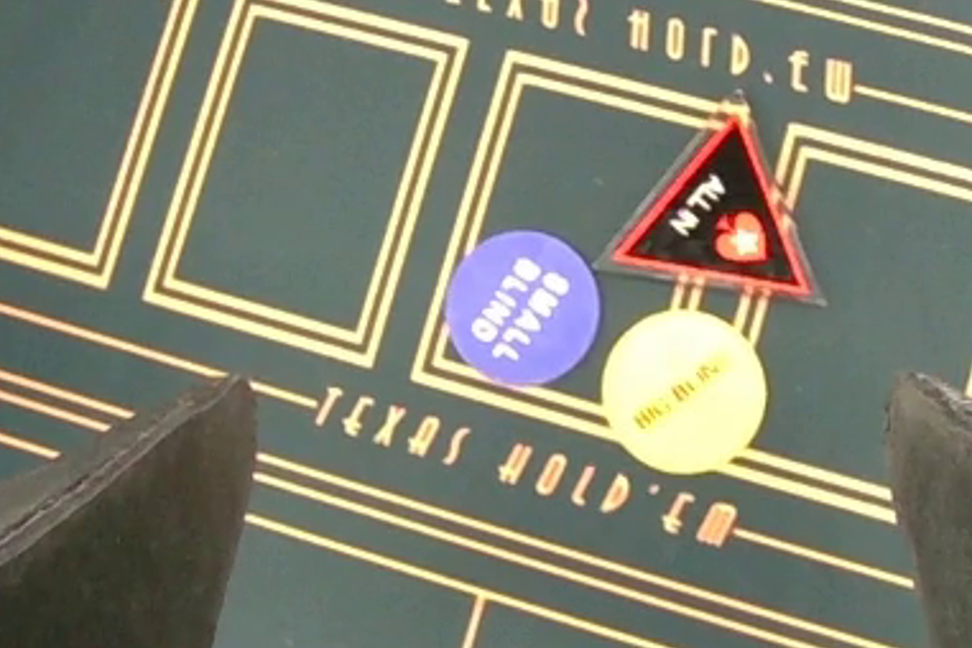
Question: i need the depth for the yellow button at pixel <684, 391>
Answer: 33.3 centimeters.

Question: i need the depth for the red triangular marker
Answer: 33.4 centimeters.

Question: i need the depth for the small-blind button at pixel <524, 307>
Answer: 34.0 centimeters.

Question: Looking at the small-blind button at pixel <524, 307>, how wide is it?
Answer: 4.8 centimeters.

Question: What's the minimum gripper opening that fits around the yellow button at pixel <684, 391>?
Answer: 5.0 centimeters.

